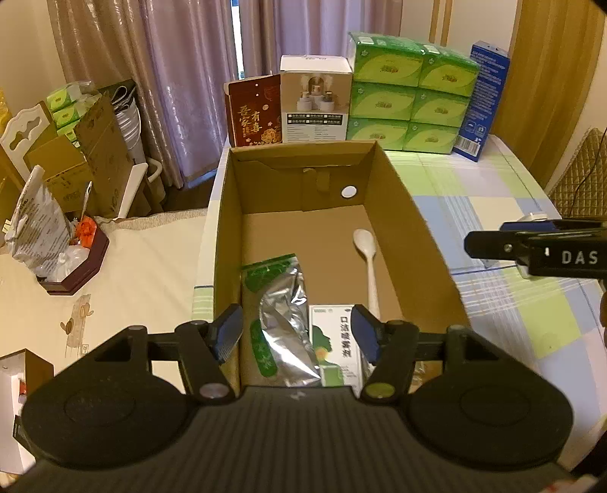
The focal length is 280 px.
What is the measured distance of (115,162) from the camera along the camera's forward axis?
94.2 centimetres

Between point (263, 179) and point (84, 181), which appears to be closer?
point (263, 179)

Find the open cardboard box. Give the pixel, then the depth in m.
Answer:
(413,234), 0.299 m

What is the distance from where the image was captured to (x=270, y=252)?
1.332 feet

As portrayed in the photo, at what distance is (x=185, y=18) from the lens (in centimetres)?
96.2

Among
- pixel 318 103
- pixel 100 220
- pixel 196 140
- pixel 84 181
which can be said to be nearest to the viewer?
pixel 318 103

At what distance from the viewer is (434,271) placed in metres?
0.256

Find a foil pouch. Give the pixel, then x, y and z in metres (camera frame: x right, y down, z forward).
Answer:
[284, 319], at (-0.014, 0.080, 0.284)

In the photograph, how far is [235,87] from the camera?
0.432 meters

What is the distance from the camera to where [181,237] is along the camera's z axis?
0.778 m

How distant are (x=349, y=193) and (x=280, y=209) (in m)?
0.113

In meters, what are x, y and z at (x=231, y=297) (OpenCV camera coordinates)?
(-0.069, 0.059, 0.287)

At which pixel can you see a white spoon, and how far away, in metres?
(364, 241), 0.402 metres

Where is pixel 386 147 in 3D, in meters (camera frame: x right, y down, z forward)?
(0.192, -0.204, 0.572)

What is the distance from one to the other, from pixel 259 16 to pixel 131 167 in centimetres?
92.3

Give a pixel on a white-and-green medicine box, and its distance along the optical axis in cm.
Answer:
(335, 341), 29.1 cm

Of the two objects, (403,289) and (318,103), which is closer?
(403,289)

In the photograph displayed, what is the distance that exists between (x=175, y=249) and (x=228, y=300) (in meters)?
0.557

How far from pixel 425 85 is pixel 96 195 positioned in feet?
3.342

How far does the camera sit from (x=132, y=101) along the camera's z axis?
1059mm

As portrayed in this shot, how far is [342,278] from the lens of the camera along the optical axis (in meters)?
0.379
